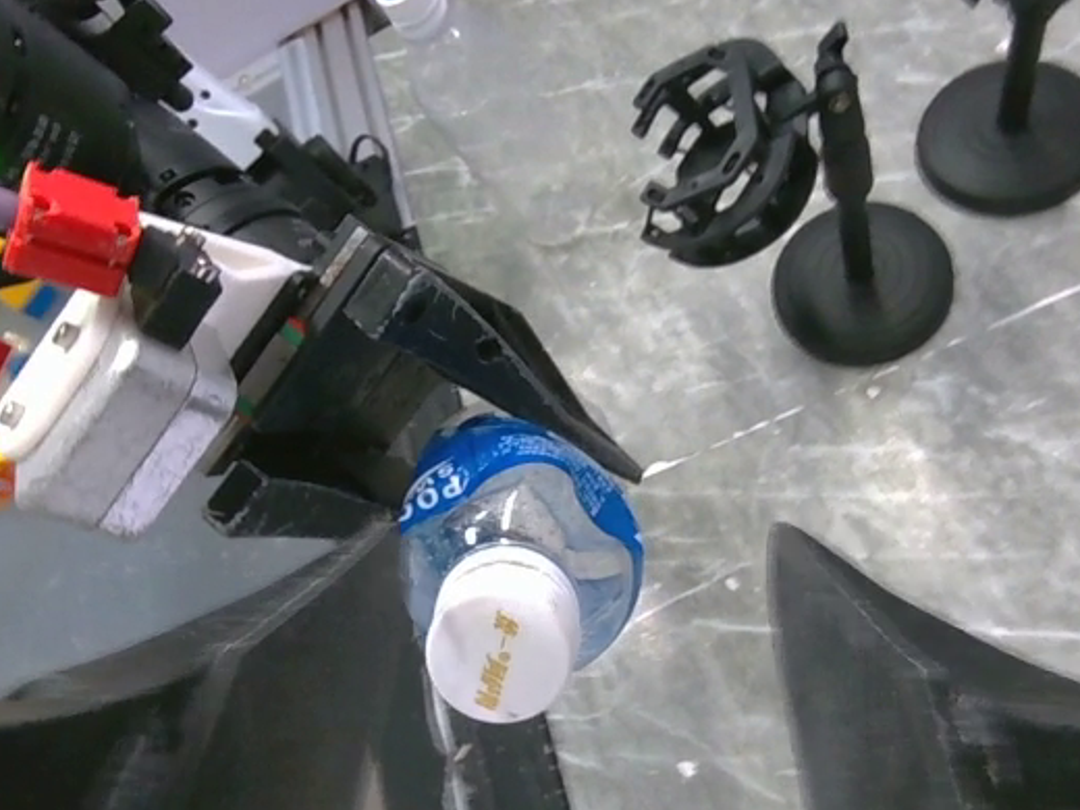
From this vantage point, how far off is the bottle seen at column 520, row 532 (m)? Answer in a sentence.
That's 0.184m.

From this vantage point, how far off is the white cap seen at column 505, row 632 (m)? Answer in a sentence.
The white cap seen at column 505, row 632 sits about 0.160m away.

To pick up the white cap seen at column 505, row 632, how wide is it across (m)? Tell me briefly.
Approximately 0.029m.

